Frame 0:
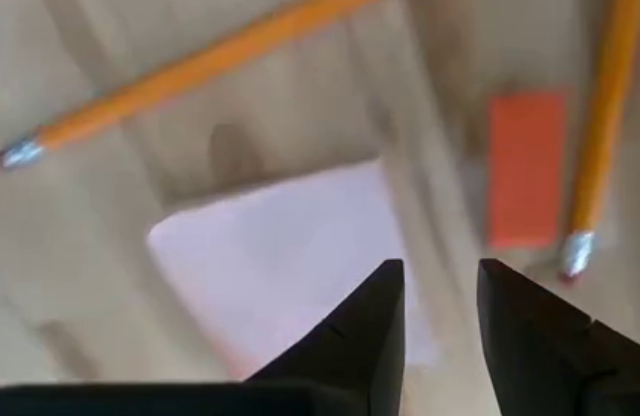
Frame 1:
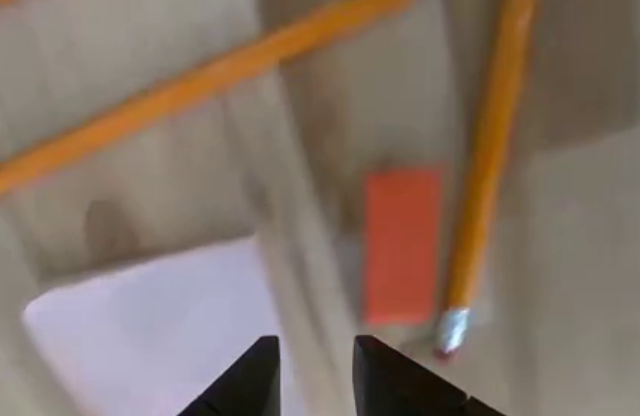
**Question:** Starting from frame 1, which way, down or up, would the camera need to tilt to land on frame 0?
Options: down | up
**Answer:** down

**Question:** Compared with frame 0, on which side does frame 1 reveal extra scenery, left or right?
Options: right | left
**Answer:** right

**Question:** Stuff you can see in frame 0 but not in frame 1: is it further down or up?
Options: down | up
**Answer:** down

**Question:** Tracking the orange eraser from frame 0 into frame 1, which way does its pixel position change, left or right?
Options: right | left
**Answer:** left

